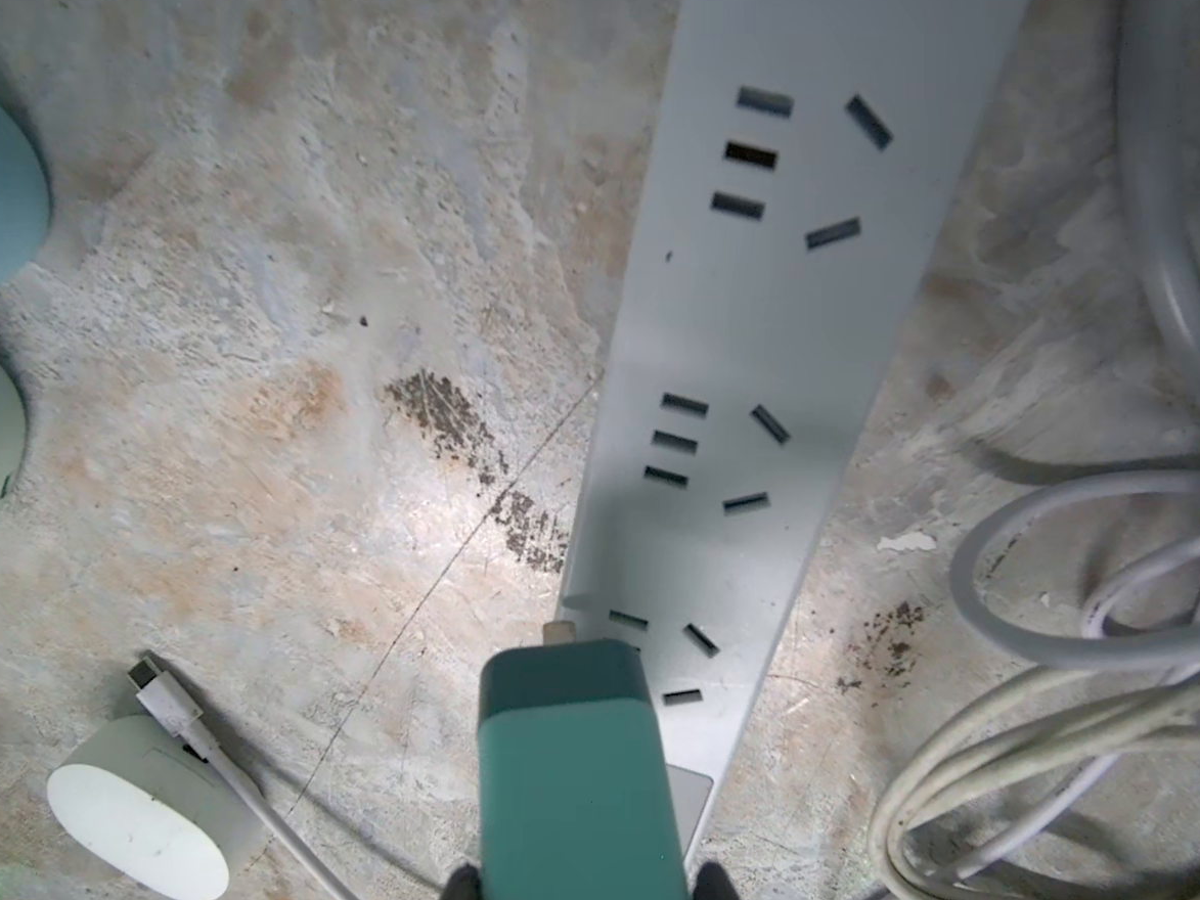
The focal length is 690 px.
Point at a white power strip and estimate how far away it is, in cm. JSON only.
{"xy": [849, 11], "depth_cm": 8.9}
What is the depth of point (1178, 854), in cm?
17.2
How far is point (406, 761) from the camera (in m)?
0.203
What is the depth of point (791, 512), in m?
0.118
